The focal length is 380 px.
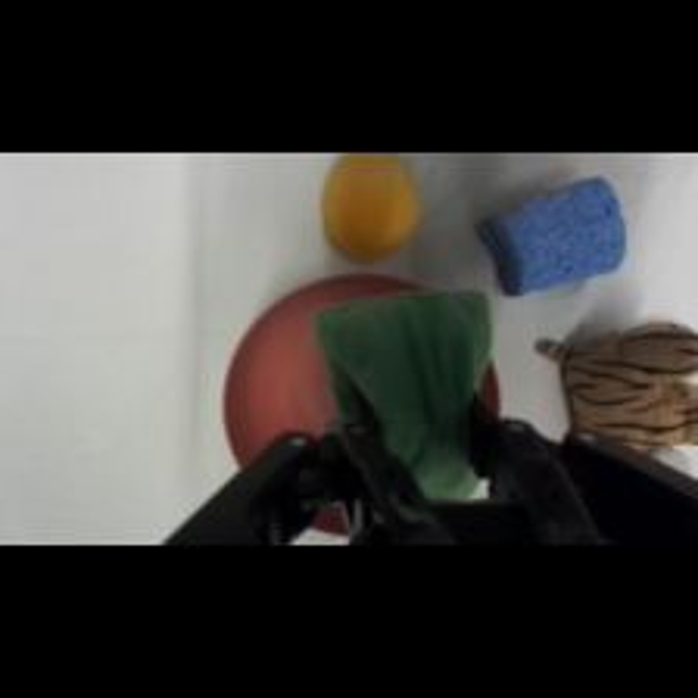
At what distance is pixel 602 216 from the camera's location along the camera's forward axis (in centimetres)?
23.5

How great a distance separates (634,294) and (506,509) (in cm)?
27.8

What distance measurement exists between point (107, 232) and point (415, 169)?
233 mm

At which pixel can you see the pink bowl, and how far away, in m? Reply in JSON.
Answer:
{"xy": [278, 375], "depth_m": 0.279}

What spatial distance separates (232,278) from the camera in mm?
286

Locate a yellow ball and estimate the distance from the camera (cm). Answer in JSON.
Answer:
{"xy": [369, 204], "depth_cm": 22.1}

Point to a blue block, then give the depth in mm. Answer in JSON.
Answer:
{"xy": [553, 235], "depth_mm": 237}

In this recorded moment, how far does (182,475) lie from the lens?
0.315m

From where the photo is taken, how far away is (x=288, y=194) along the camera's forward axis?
0.276 m

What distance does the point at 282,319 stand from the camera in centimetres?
24.6

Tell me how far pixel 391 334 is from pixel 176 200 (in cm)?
22.1

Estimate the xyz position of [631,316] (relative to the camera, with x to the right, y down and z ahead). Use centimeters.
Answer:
(21.4, -2.9, 28.7)

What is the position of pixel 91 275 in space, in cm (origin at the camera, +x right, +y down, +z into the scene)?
(-19.7, -6.0, 28.8)

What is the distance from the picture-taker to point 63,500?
0.321m

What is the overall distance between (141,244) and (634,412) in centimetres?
36.4

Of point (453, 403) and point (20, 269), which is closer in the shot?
point (453, 403)

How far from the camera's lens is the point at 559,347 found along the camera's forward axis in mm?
290

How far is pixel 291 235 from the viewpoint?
11.04 inches

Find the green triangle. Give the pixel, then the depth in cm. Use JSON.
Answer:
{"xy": [409, 378], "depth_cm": 14.2}

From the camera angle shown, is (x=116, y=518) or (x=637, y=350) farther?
(x=116, y=518)

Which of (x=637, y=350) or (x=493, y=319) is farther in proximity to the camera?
(x=493, y=319)

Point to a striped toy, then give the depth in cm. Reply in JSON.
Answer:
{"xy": [631, 381], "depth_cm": 24.0}
